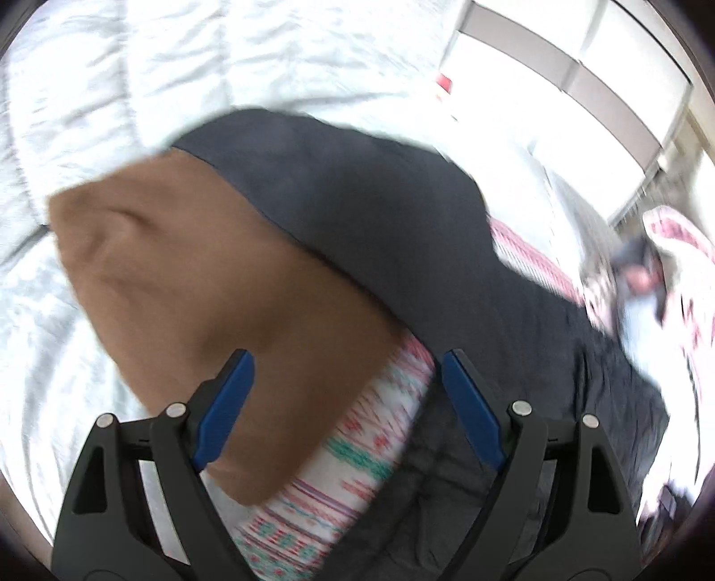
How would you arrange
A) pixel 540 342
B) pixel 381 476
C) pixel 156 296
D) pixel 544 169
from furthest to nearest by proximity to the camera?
1. pixel 544 169
2. pixel 540 342
3. pixel 381 476
4. pixel 156 296

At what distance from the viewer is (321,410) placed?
14.6 cm

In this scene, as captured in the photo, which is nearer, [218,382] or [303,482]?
[218,382]

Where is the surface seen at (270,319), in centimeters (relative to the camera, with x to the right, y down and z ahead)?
(-4.3, 2.1, 15.0)

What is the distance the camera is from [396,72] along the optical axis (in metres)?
0.618

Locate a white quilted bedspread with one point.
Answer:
(133,80)

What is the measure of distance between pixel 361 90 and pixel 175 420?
0.691 meters

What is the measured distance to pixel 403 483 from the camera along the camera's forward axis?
0.559ft

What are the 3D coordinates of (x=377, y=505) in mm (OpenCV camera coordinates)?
(23, 168, 156)

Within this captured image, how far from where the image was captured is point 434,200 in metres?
0.226

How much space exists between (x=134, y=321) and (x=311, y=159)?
0.174 metres

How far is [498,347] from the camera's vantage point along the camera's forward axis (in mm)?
256

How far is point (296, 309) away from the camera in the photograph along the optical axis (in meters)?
0.159

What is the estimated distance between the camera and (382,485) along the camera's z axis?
0.554 feet

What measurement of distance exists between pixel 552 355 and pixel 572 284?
0.250 metres

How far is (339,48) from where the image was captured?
384mm

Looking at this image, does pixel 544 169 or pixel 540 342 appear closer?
pixel 540 342

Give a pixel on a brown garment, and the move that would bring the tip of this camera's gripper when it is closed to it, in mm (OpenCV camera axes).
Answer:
(187, 277), offset (-93, -37, 12)

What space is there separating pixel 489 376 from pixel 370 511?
167 millimetres

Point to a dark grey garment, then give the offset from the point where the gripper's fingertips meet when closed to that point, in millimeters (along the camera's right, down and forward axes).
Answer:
[380,209], offset (25, -90, 73)
